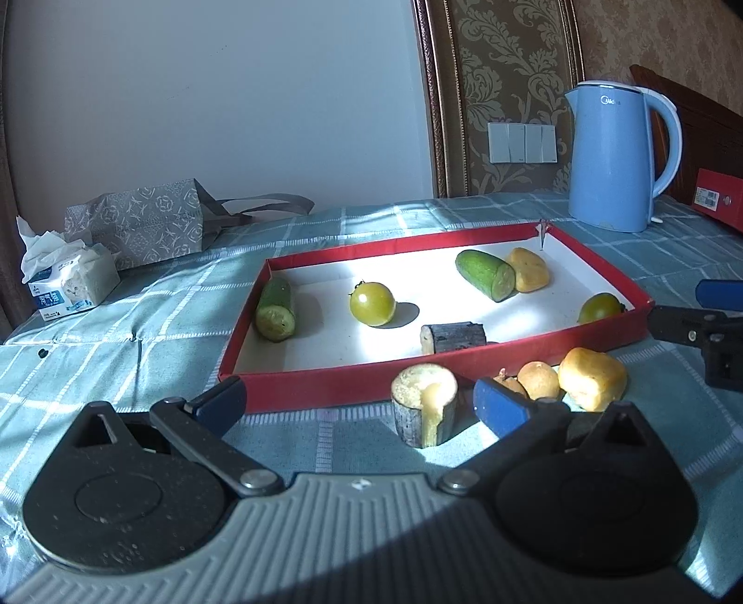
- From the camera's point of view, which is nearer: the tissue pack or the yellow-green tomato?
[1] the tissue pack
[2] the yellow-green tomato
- [2]
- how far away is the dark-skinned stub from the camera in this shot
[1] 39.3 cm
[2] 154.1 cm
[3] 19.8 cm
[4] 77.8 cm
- [3]
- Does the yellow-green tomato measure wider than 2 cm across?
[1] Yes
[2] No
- [1]
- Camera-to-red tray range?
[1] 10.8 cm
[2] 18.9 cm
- [2]
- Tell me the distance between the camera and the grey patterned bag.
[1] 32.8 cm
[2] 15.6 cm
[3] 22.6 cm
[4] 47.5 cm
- [4]
